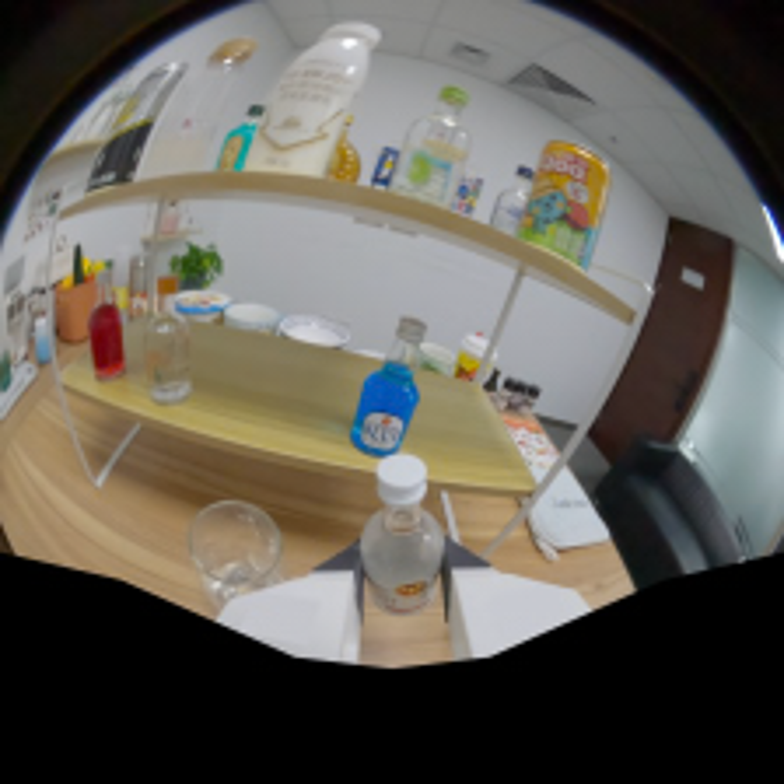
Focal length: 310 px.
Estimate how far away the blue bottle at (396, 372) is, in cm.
21.5
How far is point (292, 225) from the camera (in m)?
1.65
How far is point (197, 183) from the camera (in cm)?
10.4
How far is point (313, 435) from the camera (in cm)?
22.2
